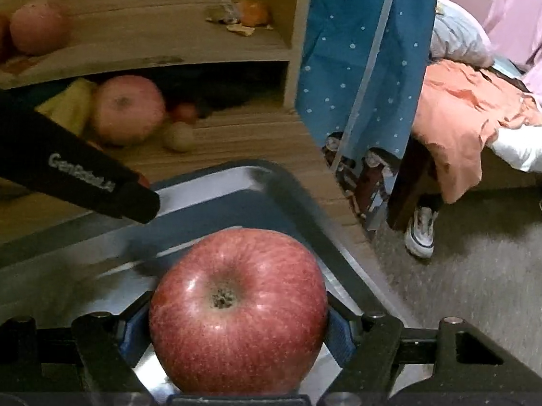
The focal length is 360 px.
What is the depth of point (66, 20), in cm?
30.4
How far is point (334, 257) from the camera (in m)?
0.225
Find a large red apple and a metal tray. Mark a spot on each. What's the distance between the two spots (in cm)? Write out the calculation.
Large red apple: at (238, 317), depth ≈ 9.8 cm
Metal tray: at (88, 263), depth ≈ 22.3 cm
Gap in the image plane ≈ 9.9 cm
Depth gap = 22.3 − 9.8 = 12.5 cm
Distance = √(gap in the image plane² + depth gap²) = √(9.9² + 12.5²) = 15.9 cm
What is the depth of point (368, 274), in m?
0.211
